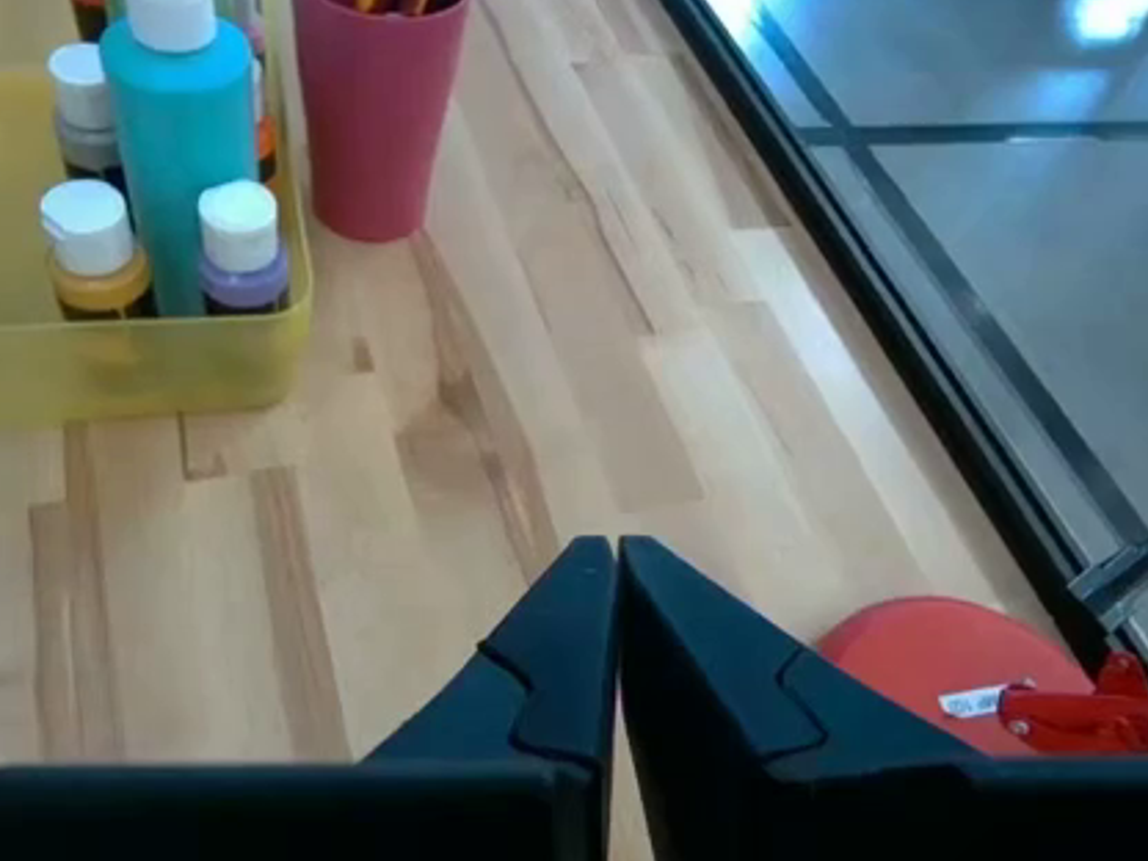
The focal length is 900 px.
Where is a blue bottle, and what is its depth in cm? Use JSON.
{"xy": [175, 51], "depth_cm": 29.5}
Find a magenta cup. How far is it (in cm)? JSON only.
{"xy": [376, 59], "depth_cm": 36.7}
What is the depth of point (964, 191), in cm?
210.3
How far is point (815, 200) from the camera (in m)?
0.532
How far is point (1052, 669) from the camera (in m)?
0.361
